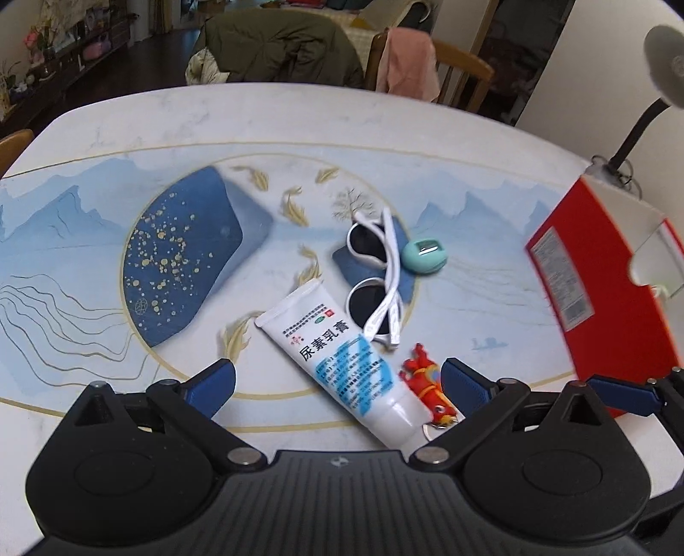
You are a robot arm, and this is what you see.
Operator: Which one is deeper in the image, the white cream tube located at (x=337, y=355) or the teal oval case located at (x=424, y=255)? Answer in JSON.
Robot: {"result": "teal oval case"}
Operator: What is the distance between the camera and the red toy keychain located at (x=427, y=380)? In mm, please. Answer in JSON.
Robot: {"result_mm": 195}
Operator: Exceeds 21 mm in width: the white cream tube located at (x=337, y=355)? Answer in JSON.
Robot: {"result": true}
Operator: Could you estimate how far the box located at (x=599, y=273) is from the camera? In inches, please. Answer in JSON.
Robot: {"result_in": 8.3}
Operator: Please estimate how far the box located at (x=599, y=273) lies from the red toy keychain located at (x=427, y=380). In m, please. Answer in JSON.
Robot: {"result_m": 0.184}
